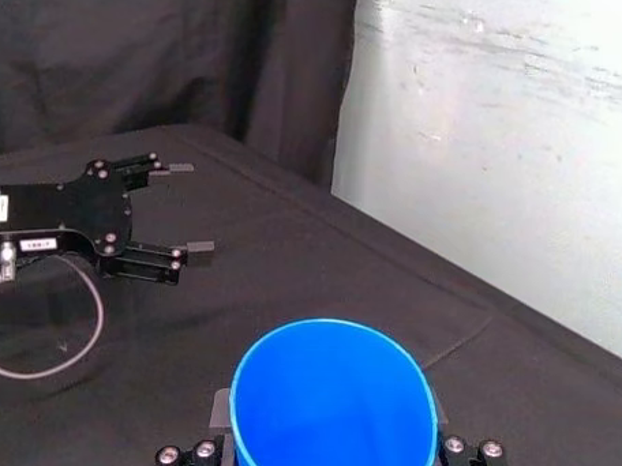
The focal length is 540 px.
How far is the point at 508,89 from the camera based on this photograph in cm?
73.9

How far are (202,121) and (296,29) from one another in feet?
0.67

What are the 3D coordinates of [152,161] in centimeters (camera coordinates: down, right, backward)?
(-5.3, -11.9, -39.7)

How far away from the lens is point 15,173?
0.65m

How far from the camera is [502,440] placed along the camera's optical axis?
364 millimetres

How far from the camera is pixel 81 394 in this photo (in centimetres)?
36.7

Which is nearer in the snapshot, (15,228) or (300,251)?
(15,228)

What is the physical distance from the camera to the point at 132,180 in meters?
0.39

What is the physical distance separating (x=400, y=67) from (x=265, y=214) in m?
0.41

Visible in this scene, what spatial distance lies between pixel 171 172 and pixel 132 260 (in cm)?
9.1

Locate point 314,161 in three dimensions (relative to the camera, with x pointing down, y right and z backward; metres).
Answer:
(-0.116, 0.005, -0.875)

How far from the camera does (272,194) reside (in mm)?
657

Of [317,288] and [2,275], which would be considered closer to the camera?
[2,275]

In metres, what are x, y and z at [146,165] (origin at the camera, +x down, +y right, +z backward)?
(-0.050, -0.122, -0.393)

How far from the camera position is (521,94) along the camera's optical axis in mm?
725

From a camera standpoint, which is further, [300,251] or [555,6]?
[555,6]

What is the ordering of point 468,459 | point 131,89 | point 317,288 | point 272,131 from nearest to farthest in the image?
1. point 468,459
2. point 317,288
3. point 131,89
4. point 272,131

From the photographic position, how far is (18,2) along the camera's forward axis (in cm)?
66.4

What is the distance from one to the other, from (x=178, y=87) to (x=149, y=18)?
10.5cm

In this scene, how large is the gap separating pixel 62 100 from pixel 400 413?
734mm

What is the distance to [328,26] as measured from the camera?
792 mm

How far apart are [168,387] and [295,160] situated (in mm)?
575

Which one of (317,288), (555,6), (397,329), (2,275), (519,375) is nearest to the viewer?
(2,275)
